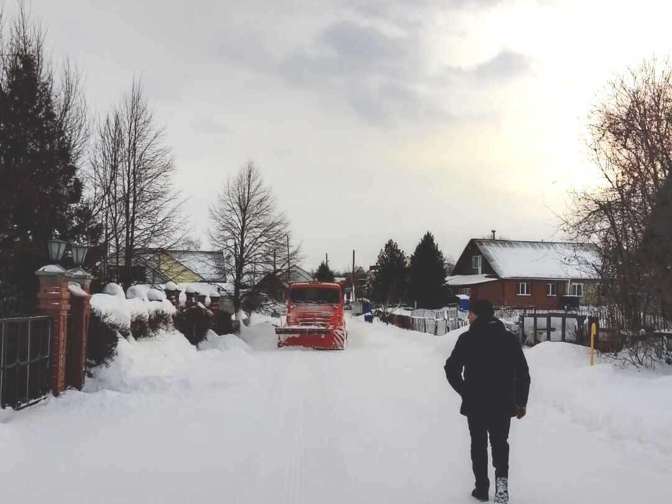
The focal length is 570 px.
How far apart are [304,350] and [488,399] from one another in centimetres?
1664

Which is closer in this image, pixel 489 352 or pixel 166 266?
pixel 489 352

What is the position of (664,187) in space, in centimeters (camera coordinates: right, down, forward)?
(591, -115, 1021)

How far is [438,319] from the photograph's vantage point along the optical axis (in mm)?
29500

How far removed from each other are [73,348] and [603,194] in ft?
38.1

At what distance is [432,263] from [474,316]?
44.2 meters

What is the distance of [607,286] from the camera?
1202 centimetres

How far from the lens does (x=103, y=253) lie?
21.3 meters

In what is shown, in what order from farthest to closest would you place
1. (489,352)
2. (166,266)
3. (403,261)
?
(403,261) > (166,266) > (489,352)

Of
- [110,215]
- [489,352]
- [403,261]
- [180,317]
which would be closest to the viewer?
[489,352]

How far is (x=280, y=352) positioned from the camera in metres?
20.4

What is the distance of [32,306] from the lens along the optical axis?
11203 millimetres

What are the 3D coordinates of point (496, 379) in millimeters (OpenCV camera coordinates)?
(1412, 1122, 5004)

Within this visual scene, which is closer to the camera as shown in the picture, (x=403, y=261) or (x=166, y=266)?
(x=166, y=266)

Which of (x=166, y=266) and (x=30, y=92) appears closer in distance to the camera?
(x=30, y=92)

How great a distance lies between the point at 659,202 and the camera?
10320 mm

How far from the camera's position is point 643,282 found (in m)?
10.7

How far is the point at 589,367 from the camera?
432 inches

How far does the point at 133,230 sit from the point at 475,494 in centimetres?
2172

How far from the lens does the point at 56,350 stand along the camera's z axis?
9.43m

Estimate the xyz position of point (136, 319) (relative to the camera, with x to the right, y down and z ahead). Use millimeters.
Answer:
(-5035, 1694, 14336)

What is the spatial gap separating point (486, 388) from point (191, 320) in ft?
54.1

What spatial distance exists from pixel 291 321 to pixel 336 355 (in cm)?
466
